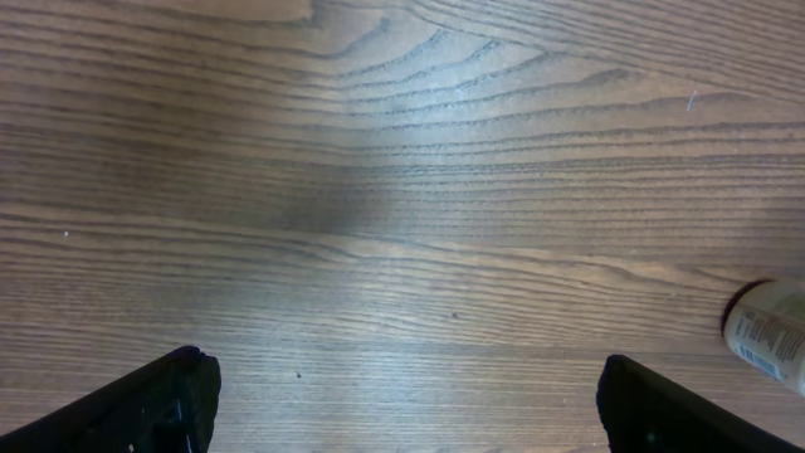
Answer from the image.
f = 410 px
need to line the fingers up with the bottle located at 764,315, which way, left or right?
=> Compared with the jaws, the bottle located at 764,315 is off to the right.
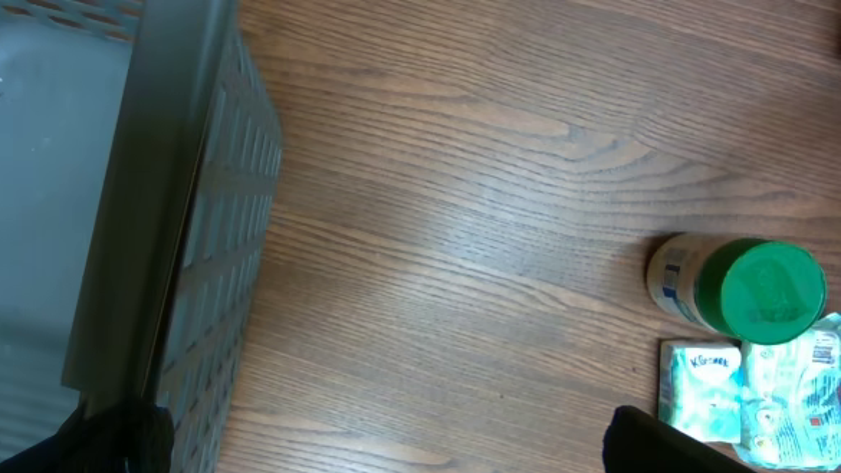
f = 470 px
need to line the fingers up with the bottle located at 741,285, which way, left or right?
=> Compared with the jaws, the bottle located at 741,285 is off to the right.
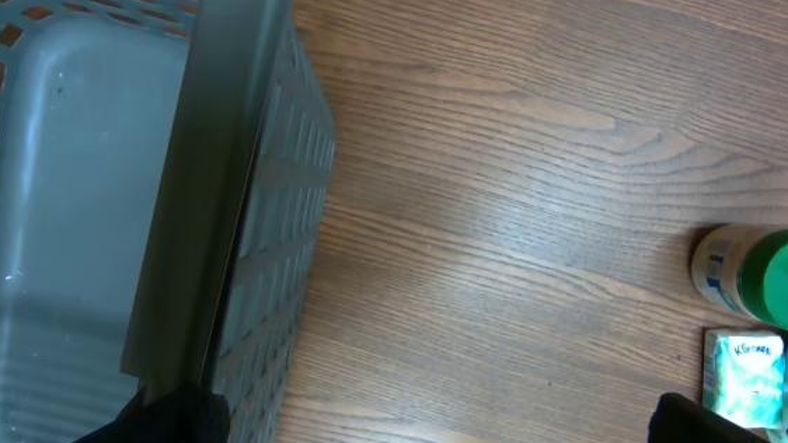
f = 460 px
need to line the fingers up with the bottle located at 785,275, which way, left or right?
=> Compared with the jaws, the bottle located at 785,275 is off to the right.
